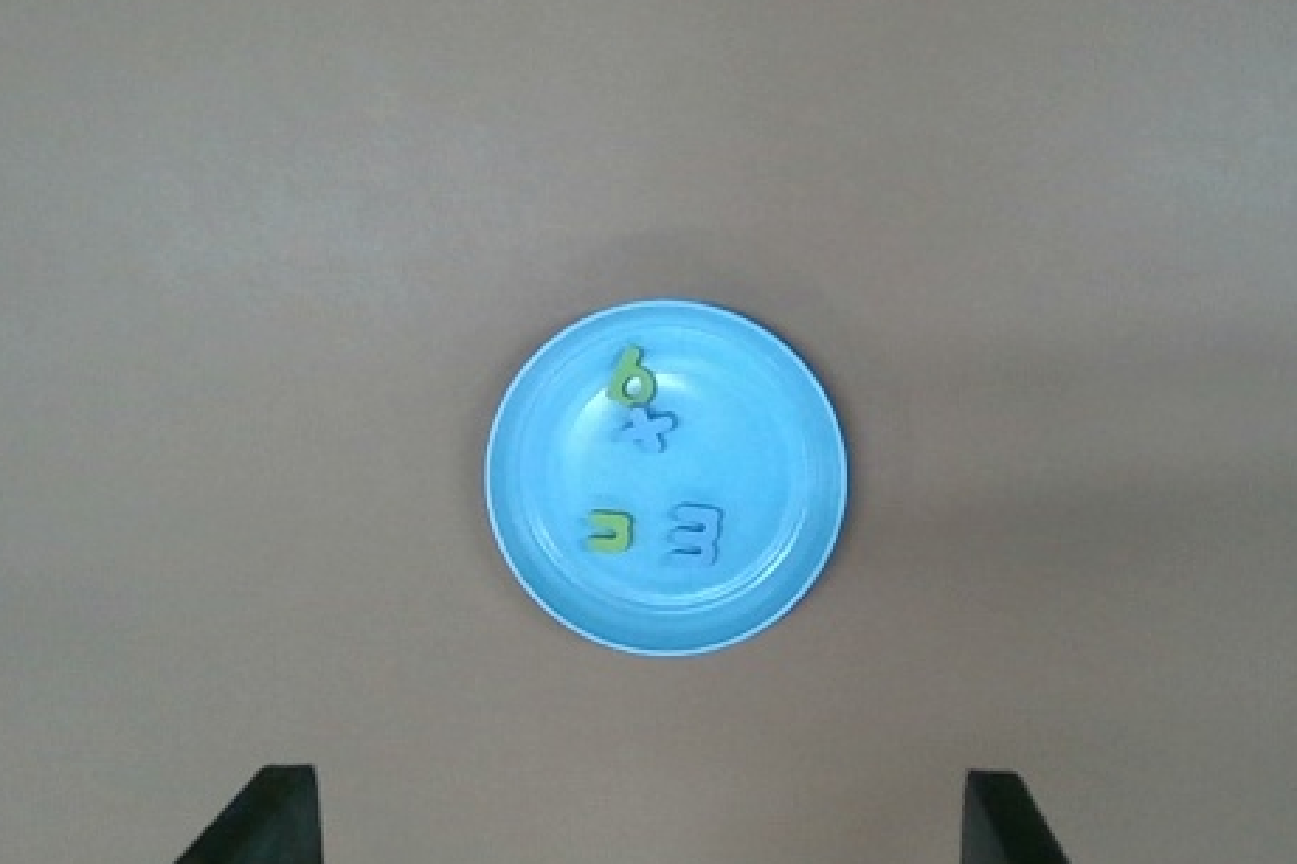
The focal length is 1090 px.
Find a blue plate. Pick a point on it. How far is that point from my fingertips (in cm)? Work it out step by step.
Where the fingertips would meet: pixel (641, 832), depth ≈ 16.4 cm
Blue plate: pixel (665, 448), depth ≈ 62.0 cm
Forward = object depth - fingertip depth = 62.0 - 16.4 = 45.6 cm
Right of the fingertips ≈ -1.5 cm
Down from the fingertips ≈ -4.6 cm
Total distance = √(forward² + right² + down²) = √(45.6² + (-1.5)² + (-4.6)²) = 45.9 cm
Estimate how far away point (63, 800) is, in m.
0.658
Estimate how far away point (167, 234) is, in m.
0.611
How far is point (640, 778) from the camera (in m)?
0.652
